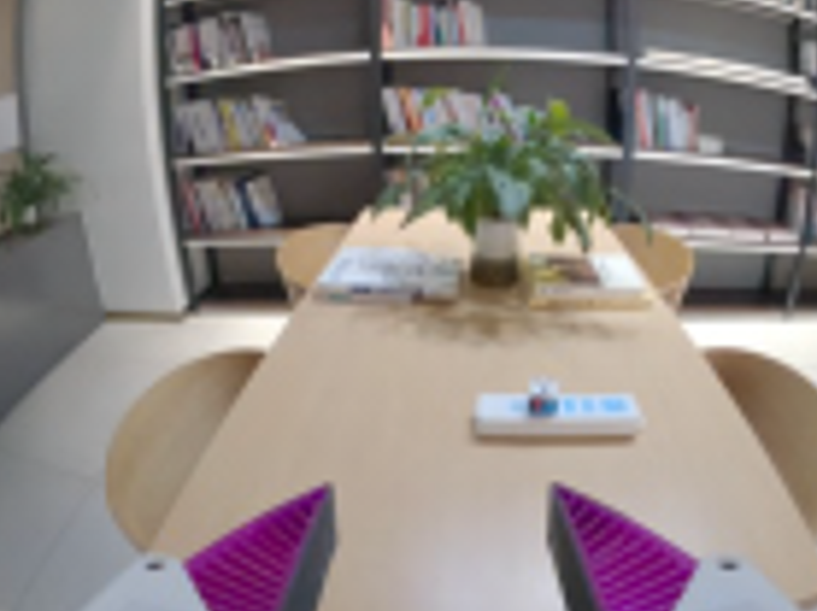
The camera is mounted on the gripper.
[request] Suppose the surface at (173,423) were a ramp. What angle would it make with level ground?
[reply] 56 deg
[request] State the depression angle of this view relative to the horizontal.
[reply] 26 deg
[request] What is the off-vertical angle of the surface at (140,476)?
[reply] 32 deg
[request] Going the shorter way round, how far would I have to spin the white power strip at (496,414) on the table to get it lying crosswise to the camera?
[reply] 7 deg
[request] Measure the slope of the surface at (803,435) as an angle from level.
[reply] 59 deg
